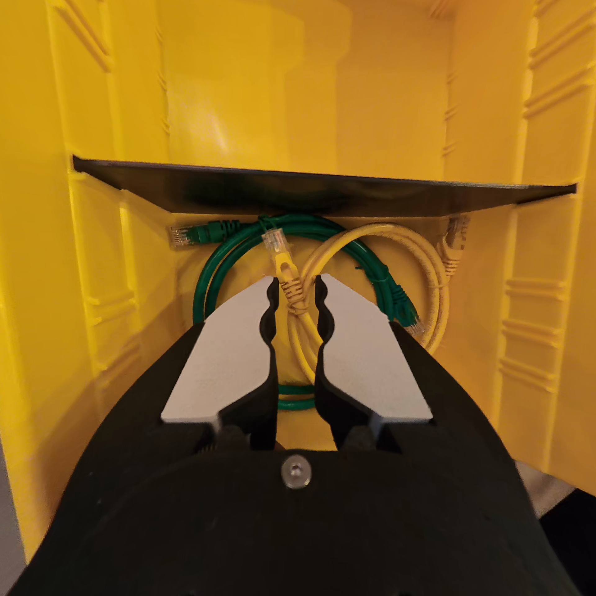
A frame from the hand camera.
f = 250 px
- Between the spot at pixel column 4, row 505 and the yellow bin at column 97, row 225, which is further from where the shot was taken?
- The spot at pixel column 4, row 505 is further away.
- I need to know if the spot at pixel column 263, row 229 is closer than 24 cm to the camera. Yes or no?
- yes
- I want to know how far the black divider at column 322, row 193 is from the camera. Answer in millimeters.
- 109 mm.
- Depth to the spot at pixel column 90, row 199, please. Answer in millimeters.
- Maybe 85 mm.
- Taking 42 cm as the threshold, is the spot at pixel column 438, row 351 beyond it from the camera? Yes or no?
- no
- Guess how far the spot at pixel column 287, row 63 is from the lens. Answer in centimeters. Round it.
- Approximately 15 cm.
